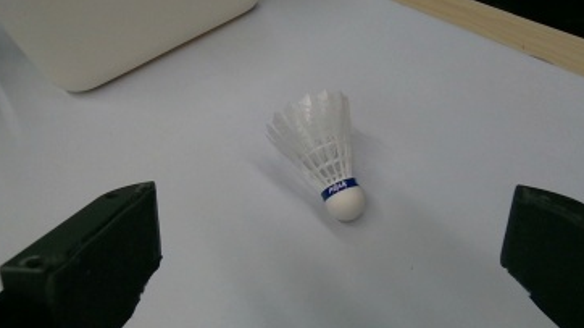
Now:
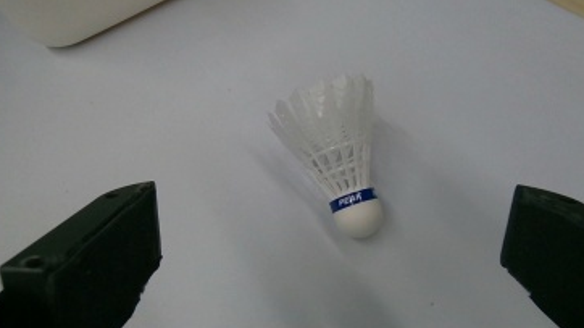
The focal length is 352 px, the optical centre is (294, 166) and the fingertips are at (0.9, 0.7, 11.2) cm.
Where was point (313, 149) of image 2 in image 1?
[305, 149]
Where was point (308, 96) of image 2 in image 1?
[298, 107]
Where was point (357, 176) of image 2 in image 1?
[342, 170]
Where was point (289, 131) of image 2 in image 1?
[284, 137]
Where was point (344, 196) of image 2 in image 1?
[332, 185]
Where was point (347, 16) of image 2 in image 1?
[324, 54]
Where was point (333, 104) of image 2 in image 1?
[318, 112]
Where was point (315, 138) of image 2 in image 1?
[305, 140]
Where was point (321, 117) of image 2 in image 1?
[310, 123]
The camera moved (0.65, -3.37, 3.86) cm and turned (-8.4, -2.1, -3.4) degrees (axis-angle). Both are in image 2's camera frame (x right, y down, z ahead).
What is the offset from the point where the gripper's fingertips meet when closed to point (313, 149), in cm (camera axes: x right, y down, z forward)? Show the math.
In image 1: (305, 149)
Lens distortion: small
With the camera's turn undone = (305, 149) rotated by (8.4, 2.1, 3.4) degrees = (321, 98)
Disparity in y = 98 - 149 = -51 px
Pixels from centre = 98 - 166 = -68 px
Depth = (focal length × move down - pixels from centre × move ahead) / disparity = (352 × (-3.37) - (-68) × 3.86) / (-51) = (-1186.24 - (-262.48)) / (-51) = -923.76 / (-51) = 18.1 cm
Right of the camera = (x - centre x) × depth / focal length = (313 - 294) × 18.1 / 352 = 1.0 cm
Down from the camera = (y - centre y) × depth / focal length = (149 - 166) × 18.1 / 352 = -0.9 cm
From the fingertips = (right, down, depth) - fingertips = (1.0, -0.9, 18.1) - (0.9, 0.7, 11.2) = (0.1, -1.6, 6.9) cm
Between the fingers? no
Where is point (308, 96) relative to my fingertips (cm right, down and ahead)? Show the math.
In image 1: (298, 107)
Lens distortion: small
With the camera's turn undone = (298, 107) rotated by (8.4, 2.1, 3.4) degrees = (317, 53)
Disparity in y = 53 - 96 = -43 px
Pixels from centre = 53 - 166 = -113 px
Depth = (focal length × move down - pixels from centre × move ahead) / disparity = (352 × (-3.37) - (-113) × 3.86) / (-43) = (-1186.24 - (-436.18)) / (-43) = -750.06 / (-43) = 17.4 cm
Right of the camera = (x - centre x) × depth / focal length = (308 - 294) × 17.4 / 352 = 0.7 cm
Down from the camera = (y - centre y) × depth / focal length = (96 - 166) × 17.4 / 352 = -3.5 cm
From the fingertips = (right, down, depth) - fingertips = (0.7, -3.5, 17.4) - (0.9, 0.7, 11.2) = (-0.2, -4.2, 6.2) cm
Between the fingers? no
